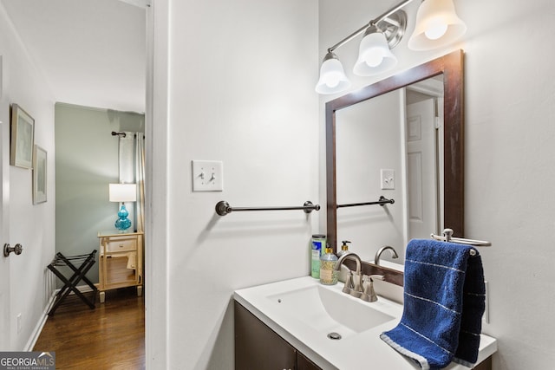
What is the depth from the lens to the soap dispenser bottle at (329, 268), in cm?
127.6
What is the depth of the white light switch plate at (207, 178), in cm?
115.4
